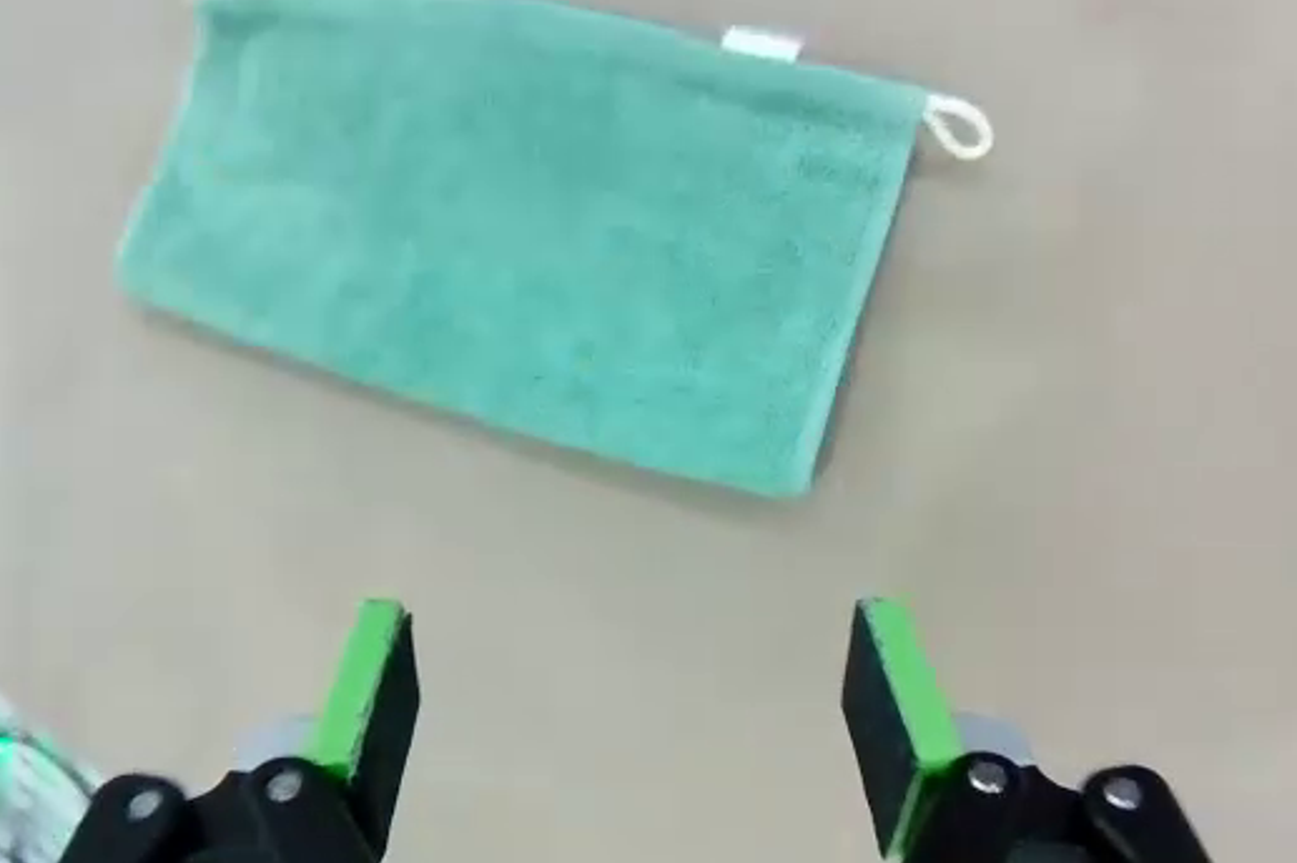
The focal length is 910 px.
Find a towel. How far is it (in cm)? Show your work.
Position in the image: (525, 229)
Opposite edges: (499, 430), (599, 12)
Size in pixels = sqrt((599 - 499)^2 + (430 - 12)^2) = 430 px
Real size ≈ 17.9 cm
Depth = focal length * real size / size in pixels = 910 * 17.9 / 430 = 37.9 cm
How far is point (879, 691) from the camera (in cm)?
11.9
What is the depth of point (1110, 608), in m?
0.32
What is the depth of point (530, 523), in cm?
37.7
